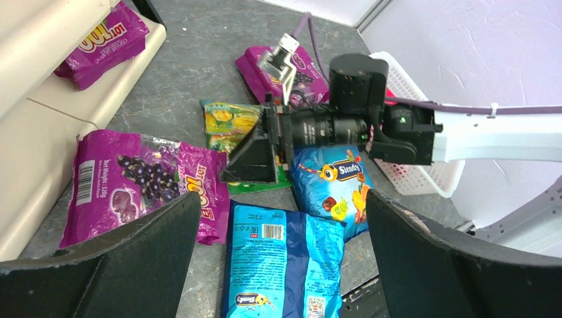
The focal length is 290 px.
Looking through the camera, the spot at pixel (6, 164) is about 29.5 cm away.
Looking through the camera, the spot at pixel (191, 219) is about 13.4 cm away.
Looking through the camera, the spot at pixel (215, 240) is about 36.6 cm away.
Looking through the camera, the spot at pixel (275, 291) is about 37.4 cm away.
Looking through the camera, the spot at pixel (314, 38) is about 77.7 cm away.
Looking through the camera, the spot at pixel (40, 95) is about 34.3 cm away.
